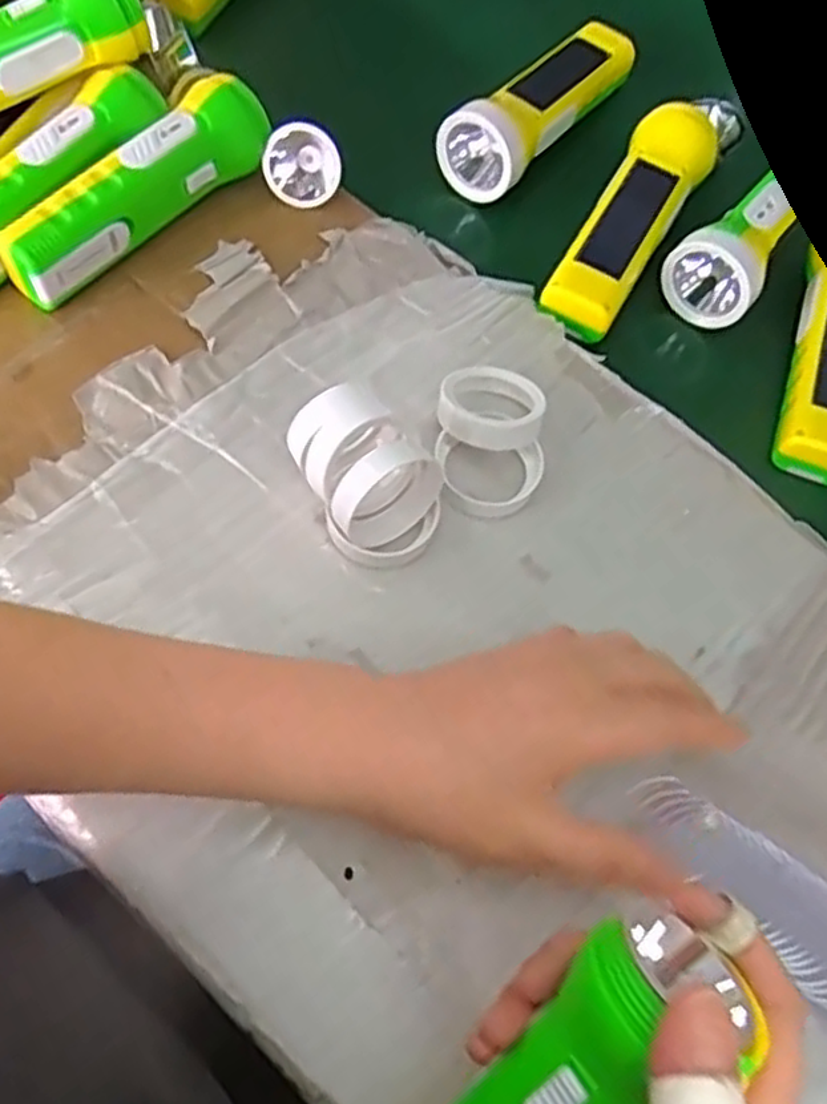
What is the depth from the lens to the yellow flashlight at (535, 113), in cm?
52.6
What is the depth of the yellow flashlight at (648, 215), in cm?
48.7
